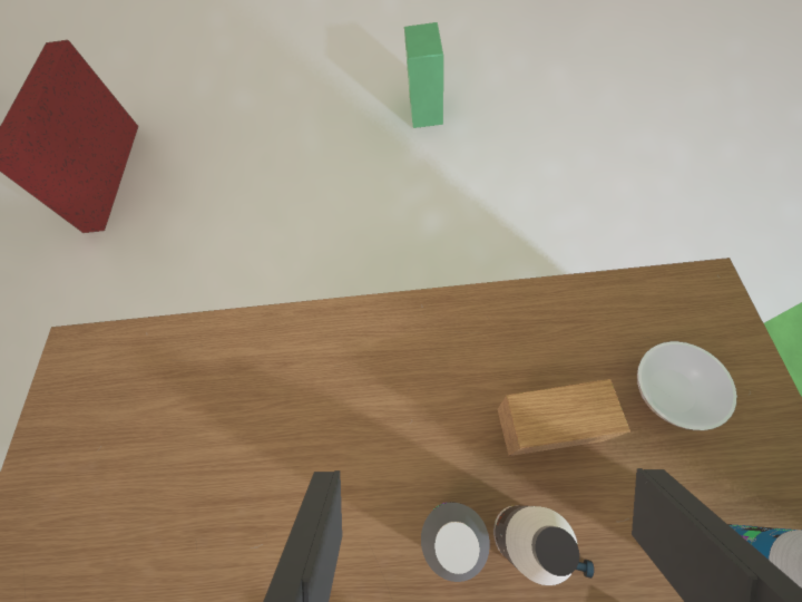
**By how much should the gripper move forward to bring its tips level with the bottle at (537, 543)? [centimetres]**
14.4 centimetres

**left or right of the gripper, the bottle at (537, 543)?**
right

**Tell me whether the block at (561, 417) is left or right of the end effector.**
right

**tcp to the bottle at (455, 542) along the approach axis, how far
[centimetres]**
13.6 centimetres

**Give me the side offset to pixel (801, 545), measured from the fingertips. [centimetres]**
right: 26.0 centimetres

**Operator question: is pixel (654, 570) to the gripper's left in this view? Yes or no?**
no

